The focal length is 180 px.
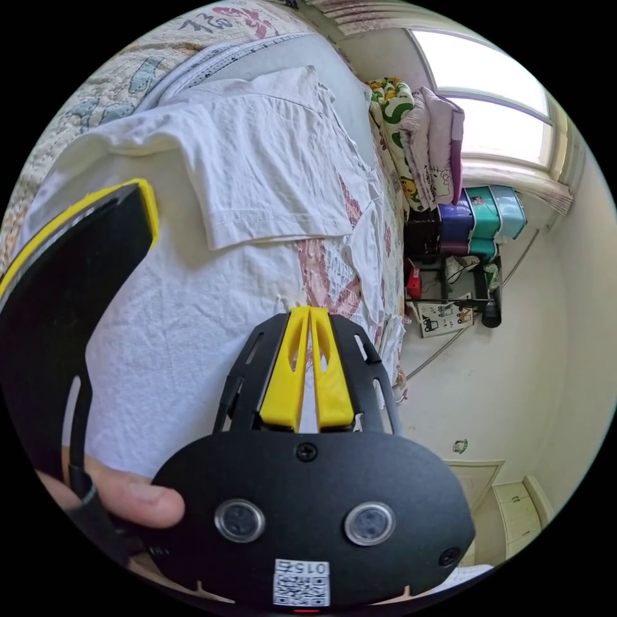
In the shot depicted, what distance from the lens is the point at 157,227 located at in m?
0.081
